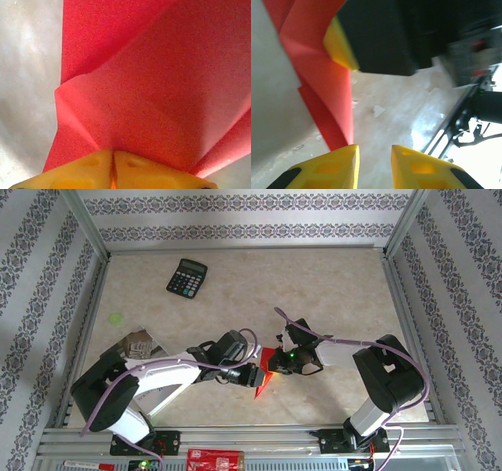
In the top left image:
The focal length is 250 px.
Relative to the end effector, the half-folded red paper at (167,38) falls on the right.
